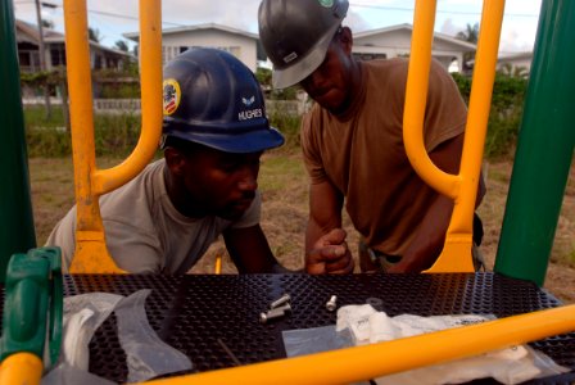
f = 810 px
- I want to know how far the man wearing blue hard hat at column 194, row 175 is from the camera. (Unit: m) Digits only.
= 1.94
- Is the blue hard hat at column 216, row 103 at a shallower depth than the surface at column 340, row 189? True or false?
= True.
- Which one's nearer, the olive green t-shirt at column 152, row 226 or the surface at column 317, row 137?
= olive green t-shirt at column 152, row 226
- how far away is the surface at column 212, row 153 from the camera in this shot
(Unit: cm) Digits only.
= 191
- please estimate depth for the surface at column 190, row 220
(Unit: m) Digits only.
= 2.03
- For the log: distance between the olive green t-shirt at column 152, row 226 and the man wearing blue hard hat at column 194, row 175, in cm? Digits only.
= 16
